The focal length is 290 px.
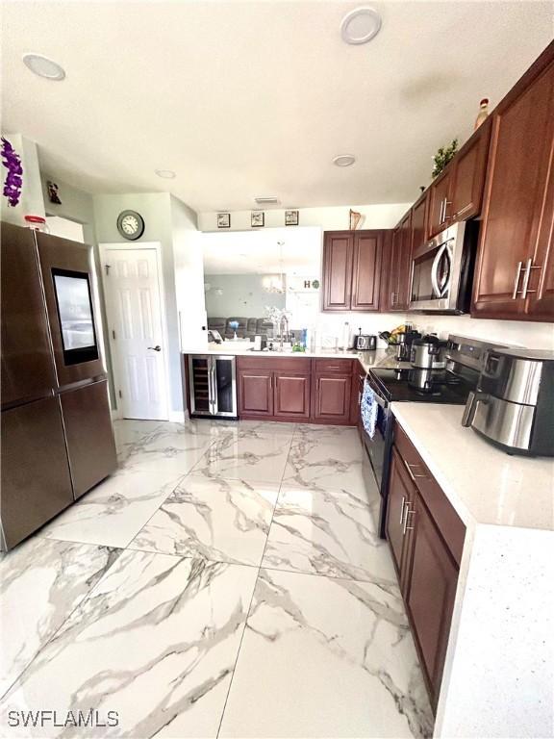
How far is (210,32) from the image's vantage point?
1339mm

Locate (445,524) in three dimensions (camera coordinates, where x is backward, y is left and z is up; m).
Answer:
(-0.89, -0.52, -0.48)

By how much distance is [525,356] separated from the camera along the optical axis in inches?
36.4

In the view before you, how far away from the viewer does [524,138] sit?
110 centimetres

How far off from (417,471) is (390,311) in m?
2.51

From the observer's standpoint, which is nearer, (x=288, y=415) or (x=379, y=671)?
(x=379, y=671)

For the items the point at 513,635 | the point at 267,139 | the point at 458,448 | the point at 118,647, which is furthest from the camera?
the point at 267,139

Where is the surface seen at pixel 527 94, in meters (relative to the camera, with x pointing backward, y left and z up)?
(-1.08, -0.94, 1.02)

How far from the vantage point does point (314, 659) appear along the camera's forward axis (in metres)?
1.19

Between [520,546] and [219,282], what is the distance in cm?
918

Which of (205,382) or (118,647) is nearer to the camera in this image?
(118,647)

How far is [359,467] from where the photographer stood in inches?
105

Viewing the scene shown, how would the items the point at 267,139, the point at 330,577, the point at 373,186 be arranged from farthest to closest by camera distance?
the point at 373,186, the point at 267,139, the point at 330,577

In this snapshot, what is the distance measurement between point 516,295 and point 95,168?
342cm

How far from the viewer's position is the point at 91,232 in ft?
11.1

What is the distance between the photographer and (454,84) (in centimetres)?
162

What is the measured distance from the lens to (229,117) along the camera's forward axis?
6.29 feet

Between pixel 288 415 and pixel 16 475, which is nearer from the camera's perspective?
pixel 16 475

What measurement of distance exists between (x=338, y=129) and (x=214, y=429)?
10.2ft

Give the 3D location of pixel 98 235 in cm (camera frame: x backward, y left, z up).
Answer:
(-341, 211, 159)

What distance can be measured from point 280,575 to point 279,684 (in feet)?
1.51

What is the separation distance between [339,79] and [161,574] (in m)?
2.90

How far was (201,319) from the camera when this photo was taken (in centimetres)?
415
